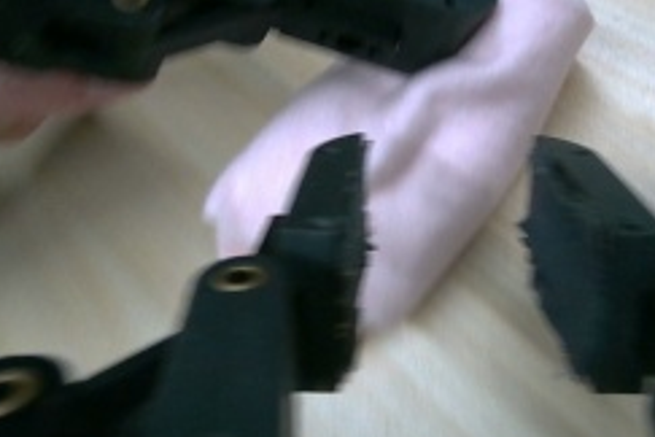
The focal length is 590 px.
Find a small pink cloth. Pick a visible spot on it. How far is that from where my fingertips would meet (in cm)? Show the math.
Where the fingertips would meet: at (444, 182), depth ≈ 11.2 cm
Small pink cloth: at (448, 120), depth ≈ 12.0 cm
Ahead = object depth − fingertip depth = 12.0 − 11.2 = 0.8 cm
Right of the fingertips ≈ 0.2 cm
Down from the fingertips ≈ -1.2 cm
Total distance = √(ahead² + right² + down²) = √(0.8² + 0.2² + (-1.2)²) = 1.5 cm
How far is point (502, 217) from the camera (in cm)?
13.9
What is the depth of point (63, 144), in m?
0.195
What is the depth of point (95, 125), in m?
0.193
